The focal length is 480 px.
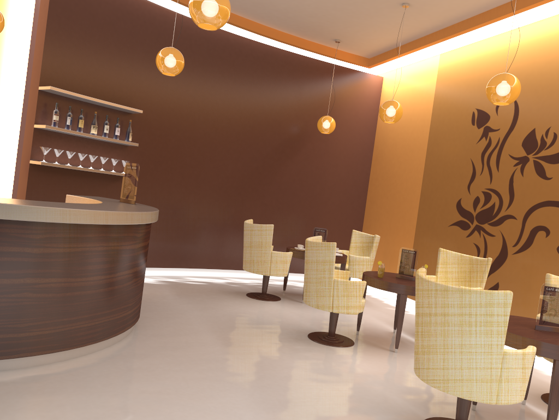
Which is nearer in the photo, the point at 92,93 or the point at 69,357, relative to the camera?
the point at 69,357

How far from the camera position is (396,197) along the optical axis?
8.05 meters

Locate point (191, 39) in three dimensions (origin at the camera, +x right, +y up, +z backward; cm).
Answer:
(-130, 251, -713)

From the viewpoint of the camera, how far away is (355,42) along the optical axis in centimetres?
779

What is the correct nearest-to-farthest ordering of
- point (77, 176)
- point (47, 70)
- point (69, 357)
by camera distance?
point (69, 357) < point (47, 70) < point (77, 176)

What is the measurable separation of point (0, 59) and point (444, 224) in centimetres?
622

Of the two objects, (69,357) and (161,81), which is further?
(161,81)

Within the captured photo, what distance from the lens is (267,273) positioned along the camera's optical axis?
6242mm

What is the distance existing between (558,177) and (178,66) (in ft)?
14.0

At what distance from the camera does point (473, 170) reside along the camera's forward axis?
6504 mm

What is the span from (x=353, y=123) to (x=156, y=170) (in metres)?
3.65

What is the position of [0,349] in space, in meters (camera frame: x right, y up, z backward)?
(-1.79, -0.90, -3.11)

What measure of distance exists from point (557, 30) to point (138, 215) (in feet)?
16.7

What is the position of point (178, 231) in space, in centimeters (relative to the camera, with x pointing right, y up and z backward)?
(-152, -32, -732)

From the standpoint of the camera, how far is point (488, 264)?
536 centimetres

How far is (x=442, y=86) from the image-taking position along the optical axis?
7.29 m

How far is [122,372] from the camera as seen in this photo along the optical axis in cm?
341

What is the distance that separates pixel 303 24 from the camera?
7321 mm

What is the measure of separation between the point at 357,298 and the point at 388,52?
16.1 ft

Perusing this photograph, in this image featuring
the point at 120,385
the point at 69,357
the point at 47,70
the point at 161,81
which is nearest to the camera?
the point at 120,385

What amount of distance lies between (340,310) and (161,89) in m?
4.20

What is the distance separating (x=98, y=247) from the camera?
3557mm
